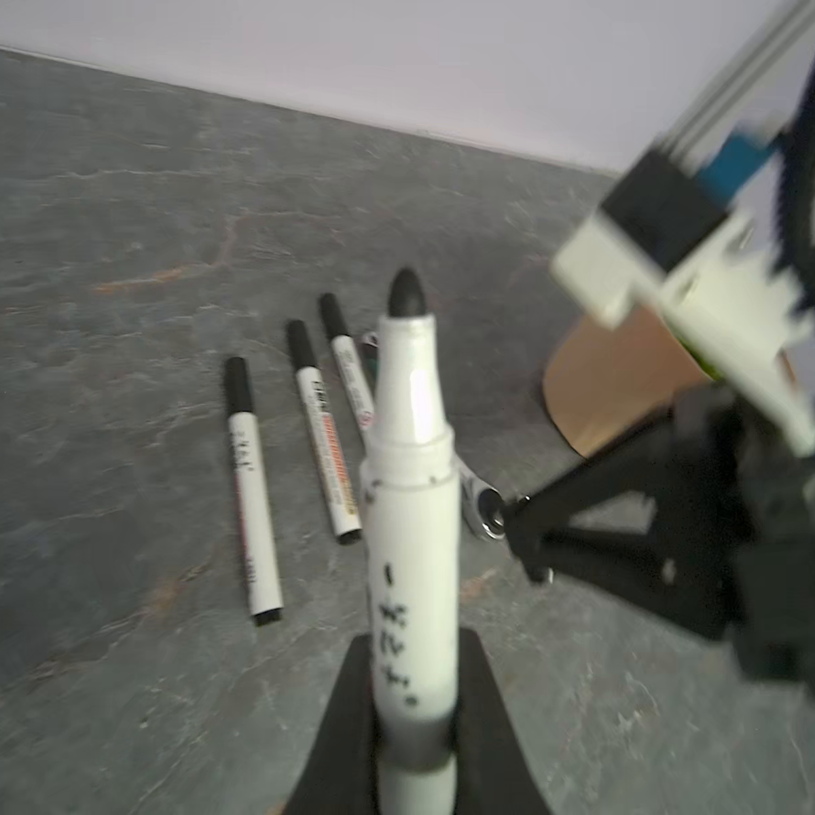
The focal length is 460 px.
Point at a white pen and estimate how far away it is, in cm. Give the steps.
Position in the image: (420, 635)
Endpoints: (367, 545), (458, 540)
Size in pixels = √((458 - 367)² + (545 - 540)²) = 91 px
Physical size ≈ 1.2 cm
Distance from the camera = focal length × physical size / size in pixels = 460 × 1.2 / 91 = 6.1 cm
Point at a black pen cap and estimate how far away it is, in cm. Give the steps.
Position in the image: (234, 369)
Endpoints: (233, 356), (240, 412)
Size in pixels = √((240 - 233)² + (412 - 356)²) = 56 px
Physical size ≈ 3.3 cm
Distance from the camera = focal length × physical size / size in pixels = 460 × 3.3 / 56 = 27.1 cm
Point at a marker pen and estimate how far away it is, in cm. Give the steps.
Position in the image: (329, 460)
Endpoints: (293, 320), (351, 542)
Size in pixels = √((351 - 293)² + (542 - 320)²) = 229 px
Physical size ≈ 13.7 cm
Distance from the camera = focal length × physical size / size in pixels = 460 × 13.7 / 229 = 27.5 cm
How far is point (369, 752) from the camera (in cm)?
5.8
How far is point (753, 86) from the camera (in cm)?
62.3
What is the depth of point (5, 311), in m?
0.239
